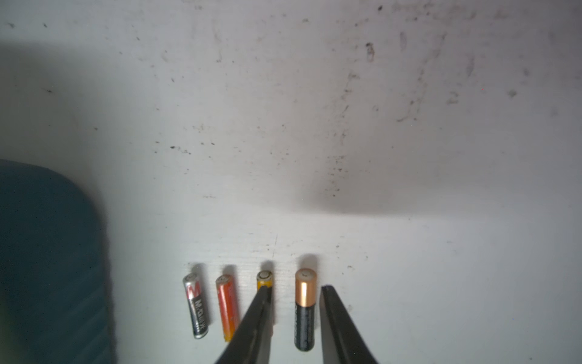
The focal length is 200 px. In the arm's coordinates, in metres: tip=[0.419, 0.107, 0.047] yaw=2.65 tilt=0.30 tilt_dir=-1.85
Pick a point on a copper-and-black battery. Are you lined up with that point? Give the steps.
Copper-and-black battery: at (304, 315)
Spot straight below the gripper: (296, 253)
Gap right in the picture ≈ 0.007 m
Gap up in the picture ≈ -0.034 m
Picture right, in the arm's axes = (cos(yaw), sin(yaw)) = (cos(2.65), sin(2.65)) = (-0.882, 0.472)
Picture up, in the arm's axes = (-sin(yaw), cos(yaw)) = (-0.472, -0.882)
Move = gap right × picture right + gap up × picture up = 0.007 × (-0.882, 0.472) + (-0.034) × (-0.472, -0.882) = (0.010, 0.033) m
Target = tip + move = (0.419, 0.107) + (0.010, 0.033) = (0.429, 0.140) m
Length of the move = √(0.010² + 0.033²) = 0.034 m
Lined up (within 0.02 m)? 0.034 ≥ 0.02, so no
